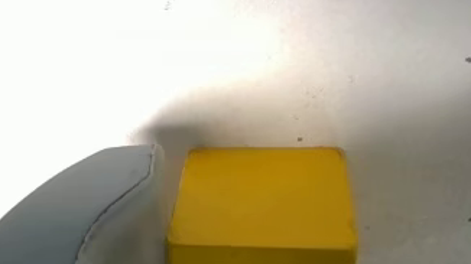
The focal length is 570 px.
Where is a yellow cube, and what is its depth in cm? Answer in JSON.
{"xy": [263, 237], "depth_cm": 11.7}
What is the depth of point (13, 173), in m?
0.168
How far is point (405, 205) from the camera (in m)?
0.151
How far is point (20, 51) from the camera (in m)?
0.144
